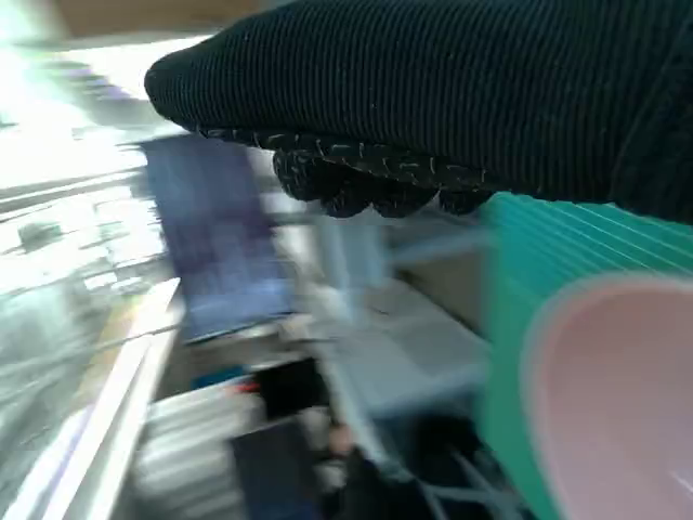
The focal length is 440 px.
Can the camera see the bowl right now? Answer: Yes.
